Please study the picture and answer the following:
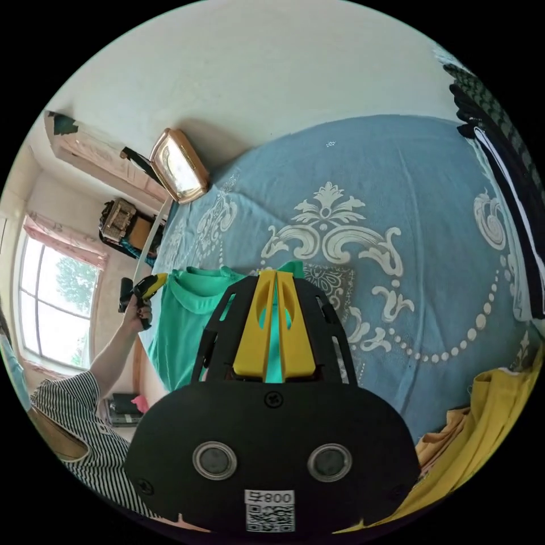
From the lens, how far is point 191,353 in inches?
13.44

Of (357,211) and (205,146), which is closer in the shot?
(357,211)

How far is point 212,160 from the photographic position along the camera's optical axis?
0.623 metres

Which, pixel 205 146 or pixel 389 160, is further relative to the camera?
pixel 205 146

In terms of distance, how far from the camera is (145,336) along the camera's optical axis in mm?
648

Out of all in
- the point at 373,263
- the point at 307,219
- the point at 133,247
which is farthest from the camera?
the point at 133,247

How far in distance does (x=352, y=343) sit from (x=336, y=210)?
21.4 centimetres

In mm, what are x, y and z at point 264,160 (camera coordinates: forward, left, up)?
(433, 34, 370)

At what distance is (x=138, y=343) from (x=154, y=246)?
207.1 cm

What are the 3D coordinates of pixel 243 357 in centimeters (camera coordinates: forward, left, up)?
(6.3, 1.4, -3.5)

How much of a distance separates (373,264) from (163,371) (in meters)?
0.587

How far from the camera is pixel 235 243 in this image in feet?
1.288

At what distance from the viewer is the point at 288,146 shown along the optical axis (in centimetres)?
38.6

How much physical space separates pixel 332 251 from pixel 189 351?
1.309ft

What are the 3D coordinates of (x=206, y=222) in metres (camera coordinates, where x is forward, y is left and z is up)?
(0.538, 0.253, 0.199)

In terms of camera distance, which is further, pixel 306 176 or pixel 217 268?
pixel 217 268

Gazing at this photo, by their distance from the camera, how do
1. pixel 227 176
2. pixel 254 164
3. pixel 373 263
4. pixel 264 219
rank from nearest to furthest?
pixel 373 263 → pixel 264 219 → pixel 254 164 → pixel 227 176

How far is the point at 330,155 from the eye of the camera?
0.288m

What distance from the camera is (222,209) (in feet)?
1.629

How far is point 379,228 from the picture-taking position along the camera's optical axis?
20.5 centimetres

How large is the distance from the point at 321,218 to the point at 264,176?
0.838 feet

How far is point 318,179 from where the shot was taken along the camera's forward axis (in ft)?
0.957

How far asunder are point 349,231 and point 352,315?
0.425 feet
